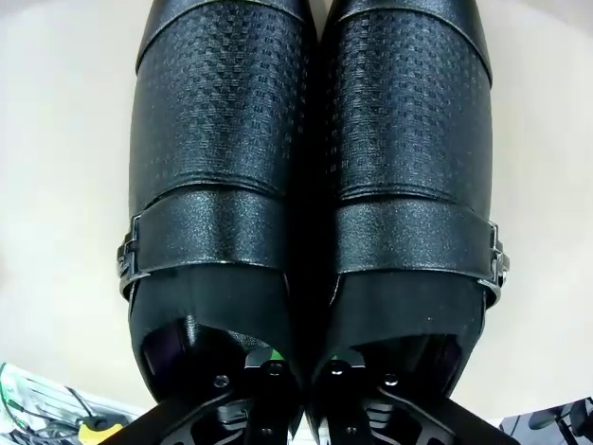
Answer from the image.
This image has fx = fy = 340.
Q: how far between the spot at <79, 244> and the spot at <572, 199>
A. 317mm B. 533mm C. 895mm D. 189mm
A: A. 317mm
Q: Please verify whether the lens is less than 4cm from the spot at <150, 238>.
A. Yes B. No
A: B. No
